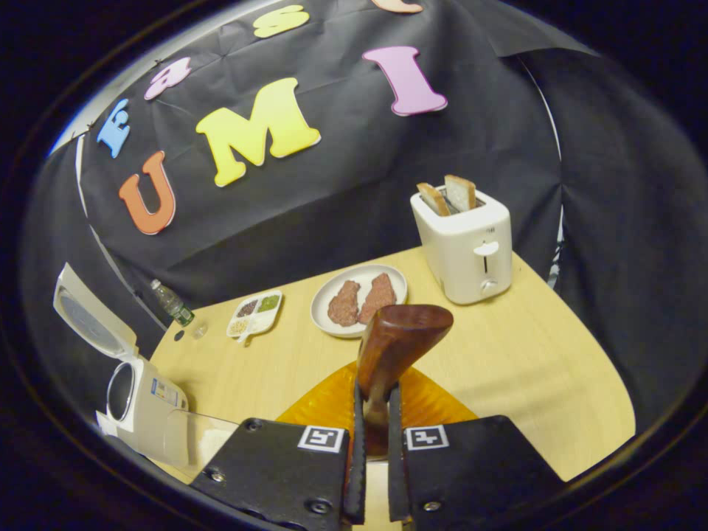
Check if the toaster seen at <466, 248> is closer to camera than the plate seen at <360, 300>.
yes
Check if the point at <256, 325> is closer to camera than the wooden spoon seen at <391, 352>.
no
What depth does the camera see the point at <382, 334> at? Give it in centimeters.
about 7.9 centimeters
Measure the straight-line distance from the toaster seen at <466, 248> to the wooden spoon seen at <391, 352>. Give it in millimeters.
about 264 millimeters
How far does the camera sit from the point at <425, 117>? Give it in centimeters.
about 51.3 centimeters
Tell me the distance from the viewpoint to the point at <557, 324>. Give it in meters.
about 0.244 meters
